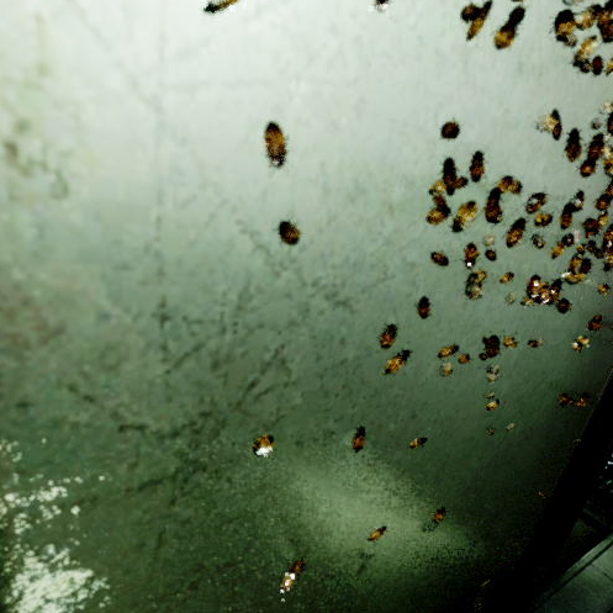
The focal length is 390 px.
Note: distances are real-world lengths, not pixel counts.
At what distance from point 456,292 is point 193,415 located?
1.51 feet

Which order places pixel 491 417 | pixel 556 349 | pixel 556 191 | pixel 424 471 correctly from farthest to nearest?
1. pixel 556 349
2. pixel 491 417
3. pixel 424 471
4. pixel 556 191

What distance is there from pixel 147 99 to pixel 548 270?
2.57ft

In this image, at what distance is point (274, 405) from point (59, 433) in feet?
0.82

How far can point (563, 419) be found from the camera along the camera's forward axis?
3.92ft

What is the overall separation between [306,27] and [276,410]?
16.6 inches

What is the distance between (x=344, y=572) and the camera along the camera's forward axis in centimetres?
78

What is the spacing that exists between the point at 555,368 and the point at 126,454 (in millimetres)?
1014

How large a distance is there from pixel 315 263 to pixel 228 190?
14 cm

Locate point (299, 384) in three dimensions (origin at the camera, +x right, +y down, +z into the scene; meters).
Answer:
(-0.01, 0.11, 0.53)

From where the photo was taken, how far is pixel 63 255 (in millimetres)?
321

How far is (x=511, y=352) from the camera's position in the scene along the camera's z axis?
853 mm

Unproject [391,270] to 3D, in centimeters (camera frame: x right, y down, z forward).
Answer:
(11, -5, 56)

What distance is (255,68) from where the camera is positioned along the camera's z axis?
1.21ft

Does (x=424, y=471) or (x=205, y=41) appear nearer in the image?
(x=205, y=41)

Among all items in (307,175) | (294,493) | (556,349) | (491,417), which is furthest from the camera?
(556,349)

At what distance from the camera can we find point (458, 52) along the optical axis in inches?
19.7

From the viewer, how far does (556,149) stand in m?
0.69

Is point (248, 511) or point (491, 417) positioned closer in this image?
point (248, 511)

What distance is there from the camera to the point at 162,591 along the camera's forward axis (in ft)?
1.67

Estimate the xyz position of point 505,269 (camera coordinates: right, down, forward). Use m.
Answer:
(0.34, -0.06, 0.73)

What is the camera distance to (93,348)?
1.17ft

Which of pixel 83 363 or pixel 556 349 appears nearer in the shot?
pixel 83 363
